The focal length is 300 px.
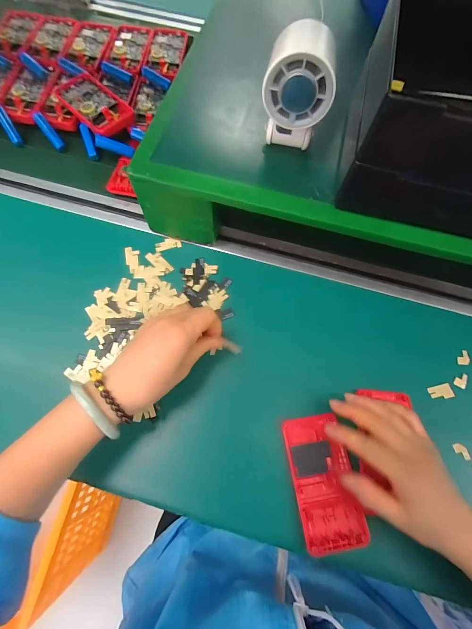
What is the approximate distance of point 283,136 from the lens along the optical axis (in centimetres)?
31.0

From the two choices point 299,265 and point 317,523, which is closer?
point 317,523

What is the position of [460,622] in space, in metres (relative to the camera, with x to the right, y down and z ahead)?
(0.307, 0.420, 0.407)

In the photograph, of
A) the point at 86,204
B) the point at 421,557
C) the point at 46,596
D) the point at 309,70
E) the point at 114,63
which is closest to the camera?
the point at 309,70

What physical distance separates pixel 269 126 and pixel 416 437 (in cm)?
33.5

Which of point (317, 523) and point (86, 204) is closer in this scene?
point (317, 523)

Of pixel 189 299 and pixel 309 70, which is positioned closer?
pixel 309 70

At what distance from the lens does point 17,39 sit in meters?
0.496

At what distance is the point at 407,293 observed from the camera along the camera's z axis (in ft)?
1.269

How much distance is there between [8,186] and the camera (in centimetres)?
41.9

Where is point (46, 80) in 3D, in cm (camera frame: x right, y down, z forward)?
(-29.7, -36.7, 46.8)

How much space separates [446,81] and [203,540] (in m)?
0.555

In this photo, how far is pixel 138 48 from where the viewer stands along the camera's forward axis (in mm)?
506

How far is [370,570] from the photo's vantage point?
1.004ft

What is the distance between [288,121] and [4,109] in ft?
1.419

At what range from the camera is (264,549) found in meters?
0.329

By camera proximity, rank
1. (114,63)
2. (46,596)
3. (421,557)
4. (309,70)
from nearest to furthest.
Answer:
(309,70), (421,557), (114,63), (46,596)

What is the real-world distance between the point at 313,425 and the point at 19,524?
0.272 metres

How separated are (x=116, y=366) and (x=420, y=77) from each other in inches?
17.50

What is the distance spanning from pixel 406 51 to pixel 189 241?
326mm

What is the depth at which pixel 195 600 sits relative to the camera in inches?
9.69

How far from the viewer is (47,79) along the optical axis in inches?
18.48

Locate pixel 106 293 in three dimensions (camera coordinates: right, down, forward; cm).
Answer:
(-16.3, -2.7, 37.4)
